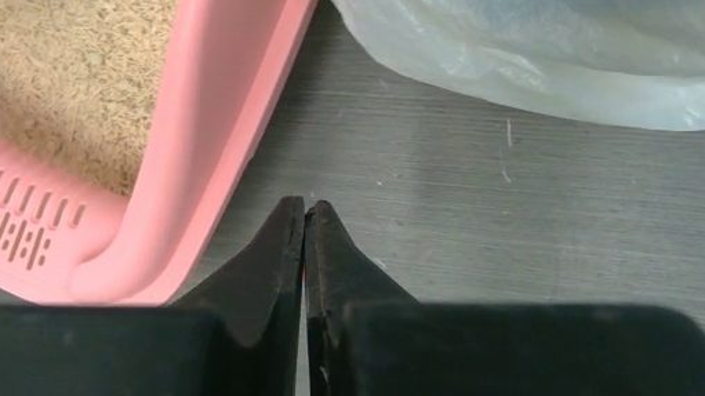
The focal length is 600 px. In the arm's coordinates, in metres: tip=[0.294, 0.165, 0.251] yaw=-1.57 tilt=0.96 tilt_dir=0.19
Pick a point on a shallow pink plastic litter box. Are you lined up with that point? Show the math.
Shallow pink plastic litter box: pixel (66, 242)
Going straight down, the gripper lands at: (403, 189)
Error right in the image ≈ -0.178 m
Error up in the image ≈ -0.029 m
Image right, in the arm's axes = (cos(yaw), sin(yaw)) = (cos(-1.57), sin(-1.57)) = (0.001, -1.000)
Image up, in the arm's axes = (-sin(yaw), cos(yaw)) = (1.000, 0.001)
Move = error right · image right + error up · image up = -0.178 · (0.001, -1.000) + (-0.029) · (1.000, 0.001) = (-0.029, 0.178) m
Goal = tip + move = (0.294, 0.165) + (-0.029, 0.178) = (0.265, 0.343) m
Length of the move = √((-0.029)² + 0.178²) = 0.180 m
Lined up (within 0.02 m)? 0.180 ≥ 0.02, so no
